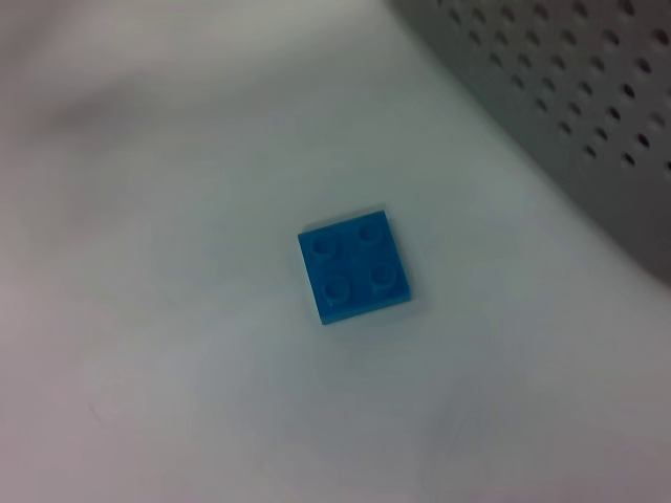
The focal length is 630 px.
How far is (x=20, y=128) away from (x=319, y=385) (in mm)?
155

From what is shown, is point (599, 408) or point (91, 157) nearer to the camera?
point (599, 408)

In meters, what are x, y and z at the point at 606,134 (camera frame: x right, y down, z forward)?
(0.075, -0.034, 0.180)

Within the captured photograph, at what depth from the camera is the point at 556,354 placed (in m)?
0.21

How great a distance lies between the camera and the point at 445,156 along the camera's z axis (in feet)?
0.77

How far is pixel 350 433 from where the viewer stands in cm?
20.3

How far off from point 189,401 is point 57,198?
0.09m

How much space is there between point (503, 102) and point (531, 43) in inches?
1.28

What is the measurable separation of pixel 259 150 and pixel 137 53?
0.225ft

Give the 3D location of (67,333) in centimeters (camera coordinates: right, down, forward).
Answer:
(-9.4, 2.7, 22.0)

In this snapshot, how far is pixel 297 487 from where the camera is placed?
199 mm

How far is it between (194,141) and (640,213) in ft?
0.52

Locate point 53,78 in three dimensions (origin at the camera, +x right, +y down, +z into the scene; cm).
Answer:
(-11.5, -7.1, 25.8)

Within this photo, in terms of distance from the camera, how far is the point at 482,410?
0.20m

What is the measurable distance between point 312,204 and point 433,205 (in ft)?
0.14

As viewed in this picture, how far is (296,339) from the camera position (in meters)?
0.21

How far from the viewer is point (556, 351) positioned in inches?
8.19

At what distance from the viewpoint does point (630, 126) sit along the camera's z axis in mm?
170

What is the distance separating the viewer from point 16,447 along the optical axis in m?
0.21

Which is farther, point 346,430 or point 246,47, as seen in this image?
point 246,47
